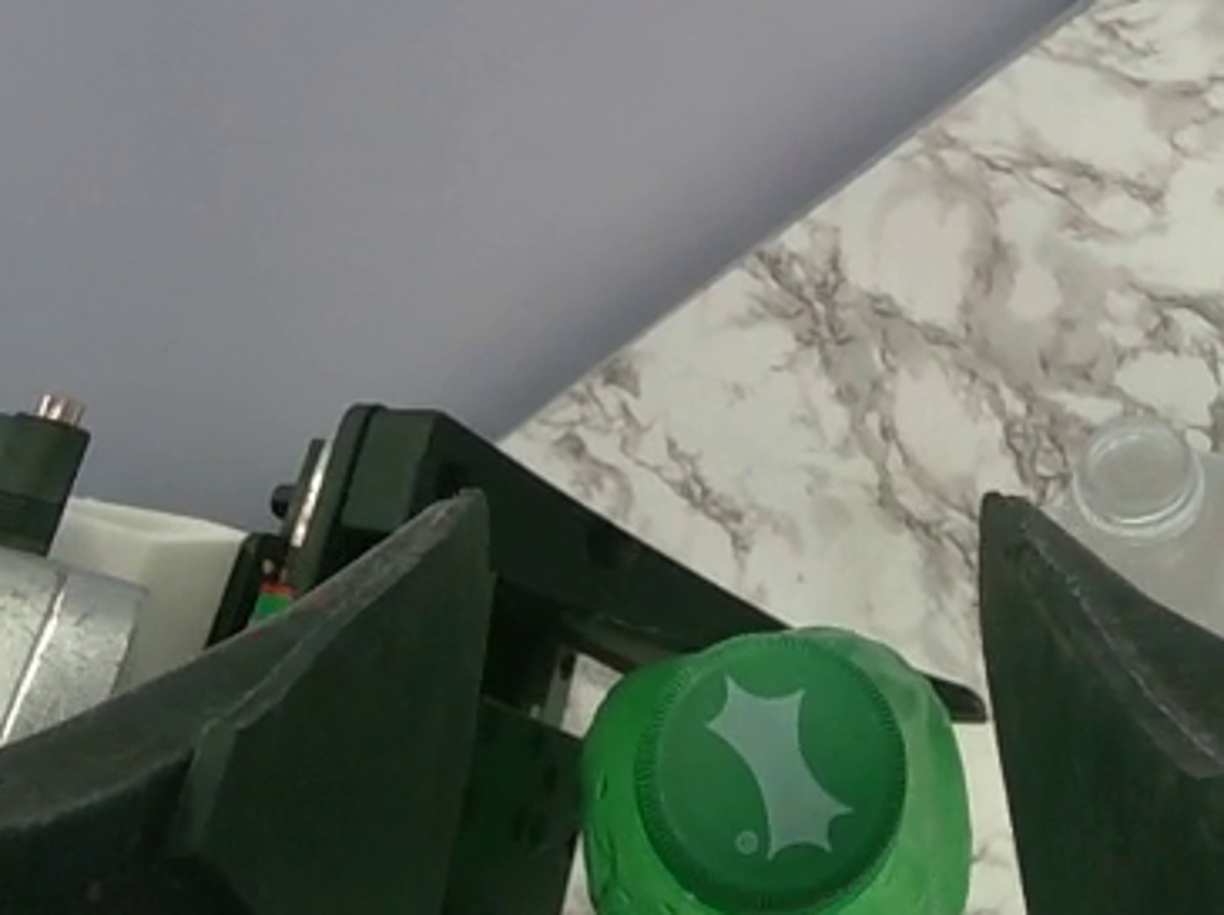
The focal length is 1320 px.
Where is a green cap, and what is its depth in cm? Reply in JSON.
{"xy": [776, 745], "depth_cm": 14.4}
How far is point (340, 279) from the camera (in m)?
0.750
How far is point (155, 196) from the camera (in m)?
0.668
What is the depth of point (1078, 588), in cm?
10.9
